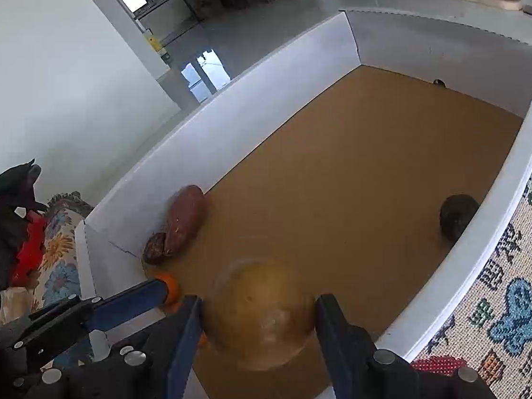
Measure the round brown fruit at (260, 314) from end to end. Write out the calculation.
True size ~ 4.4 cm
Endpoints: (225, 356), (297, 272)
Size in the image = sqrt((297 - 225)**2 + (356 - 272)**2) = 111 px
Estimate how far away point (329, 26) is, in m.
0.323
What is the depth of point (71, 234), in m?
0.755
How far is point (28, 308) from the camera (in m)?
0.606
